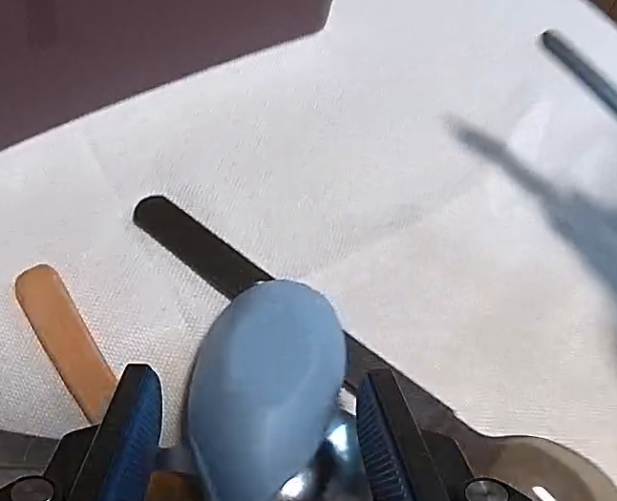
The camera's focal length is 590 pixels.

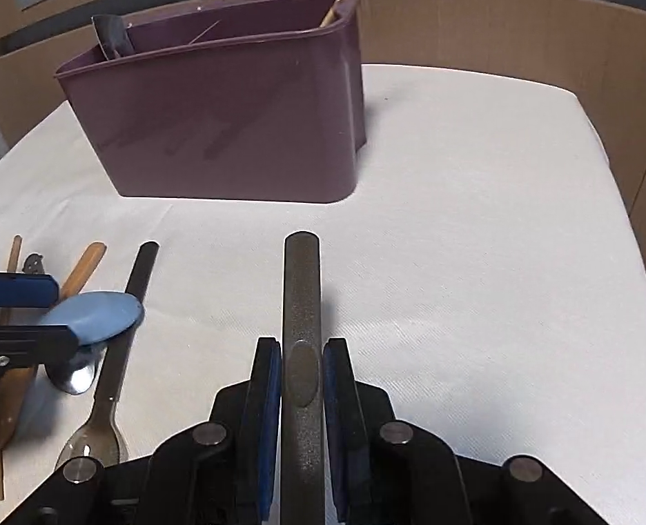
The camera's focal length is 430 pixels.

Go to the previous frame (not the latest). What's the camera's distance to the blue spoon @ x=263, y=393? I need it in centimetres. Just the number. 12.0
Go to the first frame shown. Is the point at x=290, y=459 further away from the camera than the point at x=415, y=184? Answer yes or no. No.
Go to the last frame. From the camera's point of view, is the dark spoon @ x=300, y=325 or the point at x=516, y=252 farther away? point at x=516, y=252
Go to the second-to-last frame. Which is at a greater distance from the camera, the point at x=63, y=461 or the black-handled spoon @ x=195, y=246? black-handled spoon @ x=195, y=246
